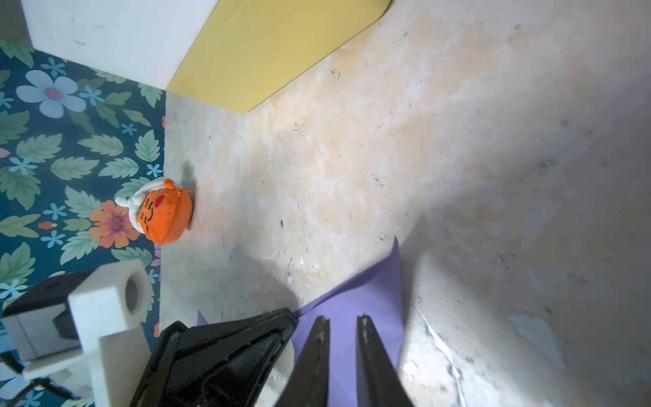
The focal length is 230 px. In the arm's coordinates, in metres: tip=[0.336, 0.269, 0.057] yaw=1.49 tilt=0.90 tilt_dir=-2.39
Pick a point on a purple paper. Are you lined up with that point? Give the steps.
Purple paper: at (369, 295)
Where the gripper would land if lowered vertically: (394, 300)
Error right in the picture ≈ -0.017 m
Error up in the picture ≈ -0.001 m
Picture right, in the arm's axes = (cos(yaw), sin(yaw)) = (cos(1.49), sin(1.49)) = (0.081, 0.997)
Picture up, in the arm's axes = (-sin(yaw), cos(yaw)) = (-0.997, 0.081)
Move = error right · picture right + error up · picture up = -0.017 · (0.081, 0.997) + (-0.001) · (-0.997, 0.081) = (0.000, -0.017) m
Goal = tip + move = (0.336, 0.269) + (0.000, -0.017) = (0.336, 0.252) m
Distance to move = √(0.000² + (-0.017)²) = 0.017 m
Lined up (within 0.02 m)? 0.017 < 0.02, so yes
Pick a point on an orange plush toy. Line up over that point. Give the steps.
Orange plush toy: at (159, 207)
Where the gripper would land if lowered vertically: (394, 300)
Error right in the picture ≈ -0.357 m
Error up in the picture ≈ 0.060 m
Picture right, in the arm's axes = (cos(yaw), sin(yaw)) = (cos(1.49), sin(1.49)) = (0.081, 0.997)
Picture up, in the arm's axes = (-sin(yaw), cos(yaw)) = (-0.997, 0.081)
Move = error right · picture right + error up · picture up = -0.357 · (0.081, 0.997) + 0.060 · (-0.997, 0.081) = (-0.089, -0.351) m
Goal = tip + move = (0.336, 0.269) + (-0.089, -0.351) = (0.247, -0.082) m
Distance to move = √((-0.089)² + (-0.351)²) = 0.362 m
Lined up before the move (within 0.02 m)? 0.362 ≥ 0.02, so no
